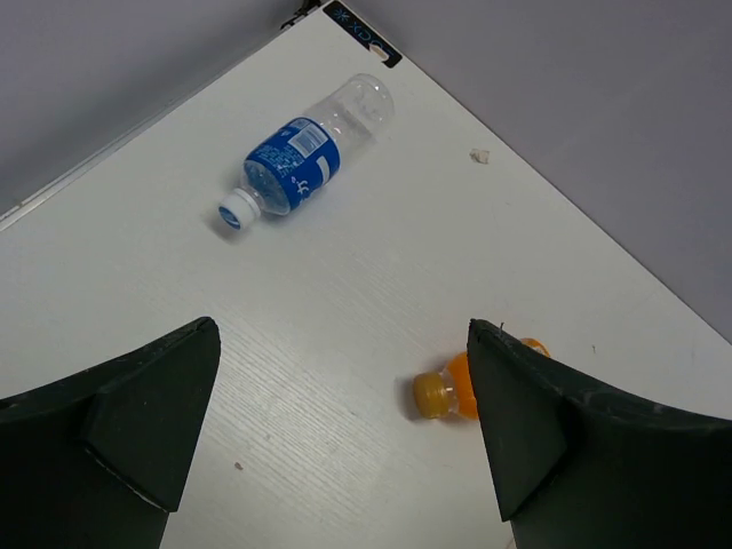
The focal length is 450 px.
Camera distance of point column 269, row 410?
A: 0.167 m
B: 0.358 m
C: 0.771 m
B
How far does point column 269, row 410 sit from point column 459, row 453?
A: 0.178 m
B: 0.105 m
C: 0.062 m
A
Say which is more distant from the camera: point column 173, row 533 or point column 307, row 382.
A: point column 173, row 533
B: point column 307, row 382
B
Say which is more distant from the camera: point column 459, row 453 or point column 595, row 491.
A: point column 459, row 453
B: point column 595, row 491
A
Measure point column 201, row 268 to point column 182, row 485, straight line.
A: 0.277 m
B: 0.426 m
A
